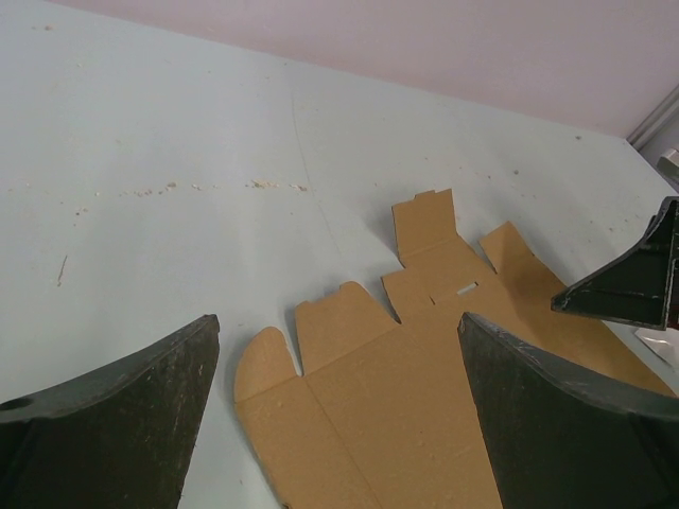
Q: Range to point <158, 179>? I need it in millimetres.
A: around 349 millimetres
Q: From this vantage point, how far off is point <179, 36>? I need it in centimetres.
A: around 51.5 centimetres
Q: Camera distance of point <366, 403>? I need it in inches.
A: around 10.8 inches
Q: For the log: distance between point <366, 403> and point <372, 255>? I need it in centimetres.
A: around 14.1 centimetres
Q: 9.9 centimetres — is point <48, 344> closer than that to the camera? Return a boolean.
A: false
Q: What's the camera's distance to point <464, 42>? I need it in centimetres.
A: around 59.8 centimetres
